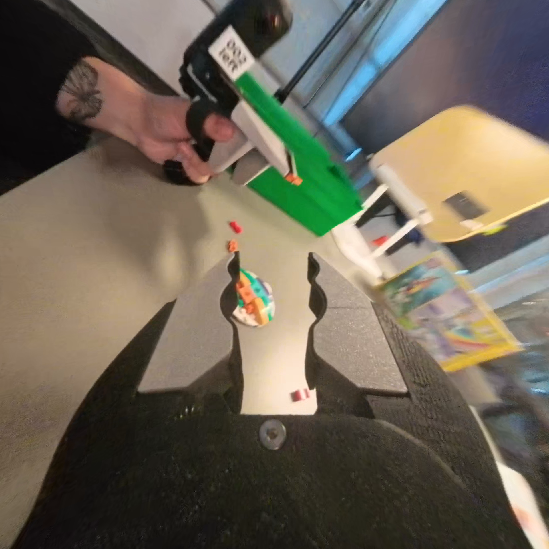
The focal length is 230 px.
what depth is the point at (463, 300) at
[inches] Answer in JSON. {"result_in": 15.0}
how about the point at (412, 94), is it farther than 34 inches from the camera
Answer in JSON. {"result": true}
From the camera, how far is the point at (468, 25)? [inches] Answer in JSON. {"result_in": 39.1}
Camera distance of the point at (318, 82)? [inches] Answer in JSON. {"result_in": 88.5}
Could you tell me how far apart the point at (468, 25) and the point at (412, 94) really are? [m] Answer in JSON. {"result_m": 0.275}
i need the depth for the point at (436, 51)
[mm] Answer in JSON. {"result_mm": 1051}
